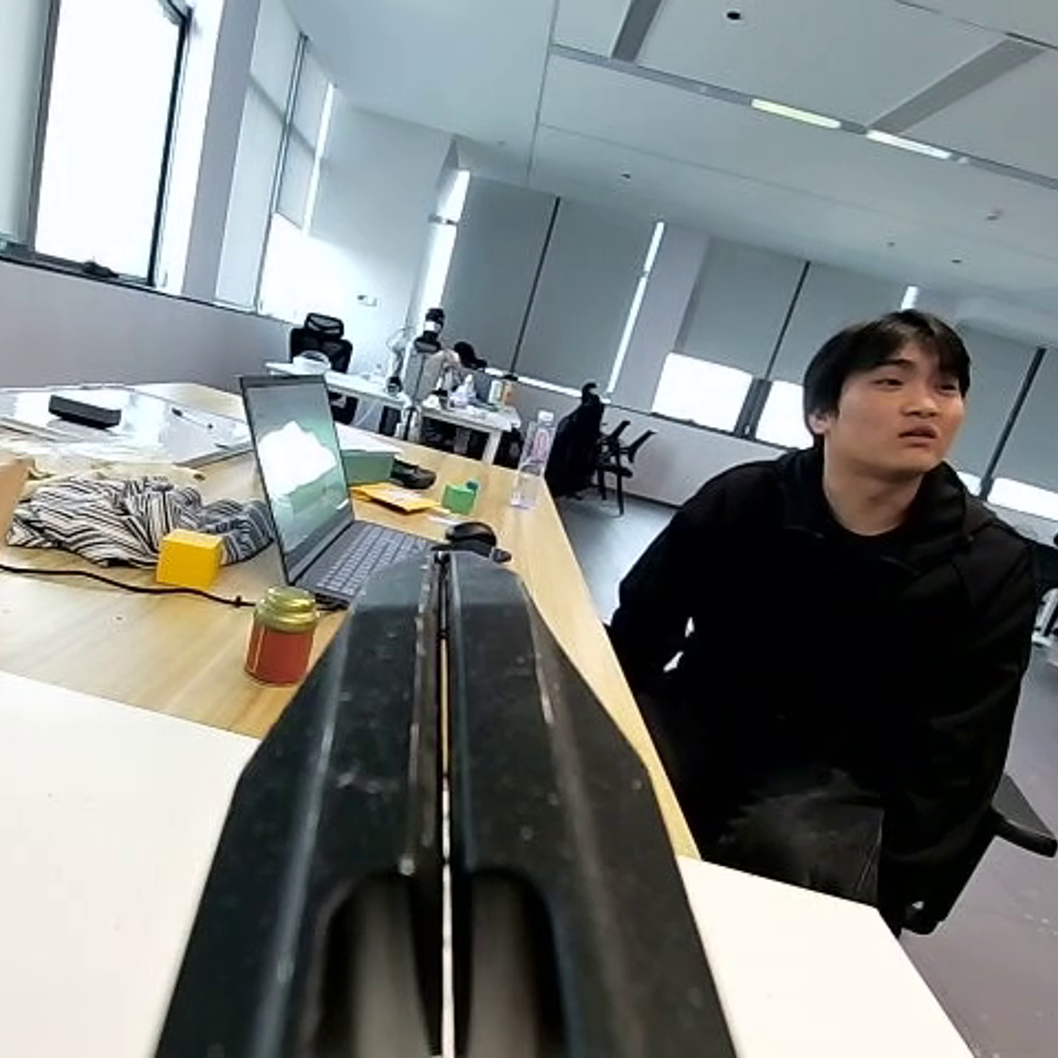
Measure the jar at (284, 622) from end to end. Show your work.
True size ≈ 8.2 cm
Edges: (273, 681), (292, 586)
Size in pixels = √((292 − 273)² + (681 − 586)²) = 97 px
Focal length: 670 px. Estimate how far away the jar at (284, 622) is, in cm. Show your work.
Depth = focal length × true size / size in pixels = 670 × 8.2 / 97 = 56.6 cm
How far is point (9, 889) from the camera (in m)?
0.316
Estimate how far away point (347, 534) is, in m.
1.079
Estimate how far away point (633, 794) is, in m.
0.061
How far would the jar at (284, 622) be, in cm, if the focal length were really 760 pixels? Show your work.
Depth = focal length × true size / size in pixels = 760 × 8.2 / 97 = 64.2 cm
